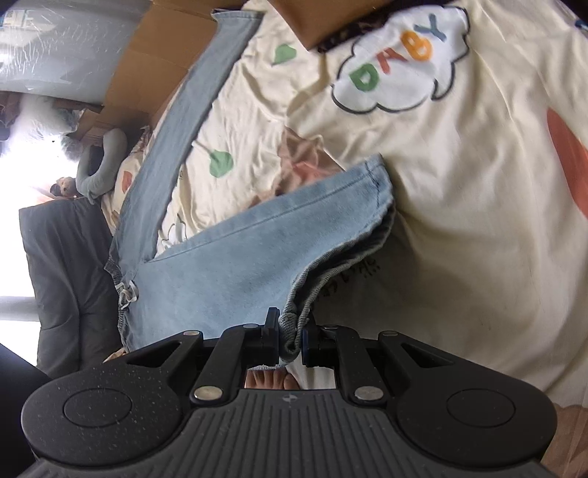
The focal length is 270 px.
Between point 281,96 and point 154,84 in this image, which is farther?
point 154,84

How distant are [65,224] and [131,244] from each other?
37.8cm

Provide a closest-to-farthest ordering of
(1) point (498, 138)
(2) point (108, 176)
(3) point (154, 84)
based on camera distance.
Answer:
(1) point (498, 138) → (3) point (154, 84) → (2) point (108, 176)

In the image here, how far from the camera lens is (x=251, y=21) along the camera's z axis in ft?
1.256

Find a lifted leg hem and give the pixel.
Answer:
(294,324)

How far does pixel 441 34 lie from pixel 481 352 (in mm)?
279

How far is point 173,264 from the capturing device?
502 millimetres

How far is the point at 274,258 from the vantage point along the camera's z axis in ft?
1.030

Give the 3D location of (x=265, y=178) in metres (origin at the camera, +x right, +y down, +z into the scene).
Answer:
(-0.032, -0.087, 0.344)

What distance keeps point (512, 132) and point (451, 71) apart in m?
0.072

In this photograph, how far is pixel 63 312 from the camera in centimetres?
70.6

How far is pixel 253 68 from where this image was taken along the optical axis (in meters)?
0.384

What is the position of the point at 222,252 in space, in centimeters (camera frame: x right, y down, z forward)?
(-9.6, 0.8, 37.8)

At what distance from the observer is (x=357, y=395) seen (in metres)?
0.054

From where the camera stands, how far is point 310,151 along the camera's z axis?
0.274 meters

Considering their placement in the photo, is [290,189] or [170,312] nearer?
[290,189]

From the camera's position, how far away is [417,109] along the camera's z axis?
20.1cm

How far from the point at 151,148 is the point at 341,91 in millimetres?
651
